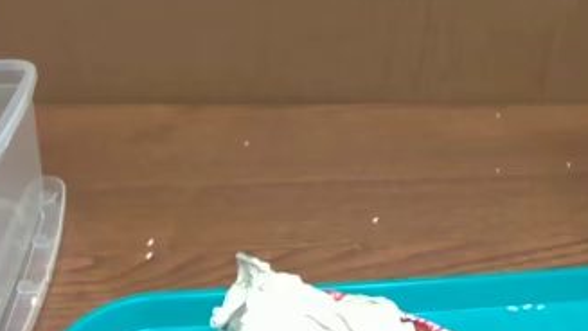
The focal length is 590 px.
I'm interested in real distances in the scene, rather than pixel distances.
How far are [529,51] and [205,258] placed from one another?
1.386 feet

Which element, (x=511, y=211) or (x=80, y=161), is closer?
(x=511, y=211)

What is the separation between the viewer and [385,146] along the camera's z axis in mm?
538

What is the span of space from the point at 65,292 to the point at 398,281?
0.200m

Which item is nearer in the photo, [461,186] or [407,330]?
[407,330]

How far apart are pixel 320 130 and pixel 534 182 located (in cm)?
20.3

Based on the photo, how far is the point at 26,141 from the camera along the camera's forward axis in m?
0.372

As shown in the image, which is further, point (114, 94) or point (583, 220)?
point (114, 94)

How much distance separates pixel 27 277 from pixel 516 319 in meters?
0.294

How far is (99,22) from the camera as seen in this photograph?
57.5 centimetres

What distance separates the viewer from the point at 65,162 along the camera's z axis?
0.503 metres

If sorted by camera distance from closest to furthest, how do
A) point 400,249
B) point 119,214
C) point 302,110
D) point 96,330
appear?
1. point 96,330
2. point 400,249
3. point 119,214
4. point 302,110

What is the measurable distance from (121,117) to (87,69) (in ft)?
0.209

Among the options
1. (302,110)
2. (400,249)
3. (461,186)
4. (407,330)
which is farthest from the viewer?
(302,110)

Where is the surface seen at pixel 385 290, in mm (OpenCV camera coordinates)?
(55, 74, 340)

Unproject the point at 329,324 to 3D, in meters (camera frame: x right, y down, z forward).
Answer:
(0.018, 0.075, 0.275)

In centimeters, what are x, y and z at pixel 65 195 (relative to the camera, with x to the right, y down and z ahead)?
(-17.0, 2.3, 45.7)

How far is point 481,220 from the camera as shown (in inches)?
17.19

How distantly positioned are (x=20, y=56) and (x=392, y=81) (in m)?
0.368

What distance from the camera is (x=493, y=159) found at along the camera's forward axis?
0.522m

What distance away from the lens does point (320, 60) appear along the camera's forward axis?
602 millimetres

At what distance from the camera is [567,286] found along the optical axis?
1.153ft

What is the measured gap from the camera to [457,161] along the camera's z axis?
0.517 m
